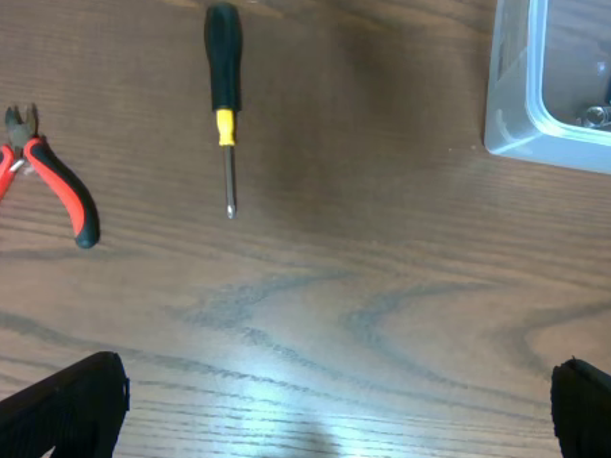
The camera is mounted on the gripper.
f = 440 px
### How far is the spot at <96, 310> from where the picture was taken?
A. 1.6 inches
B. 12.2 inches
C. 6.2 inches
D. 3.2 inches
B

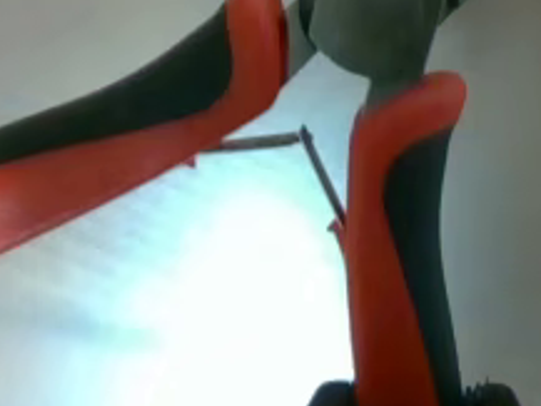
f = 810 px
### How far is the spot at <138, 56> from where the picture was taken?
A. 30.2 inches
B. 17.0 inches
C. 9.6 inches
C

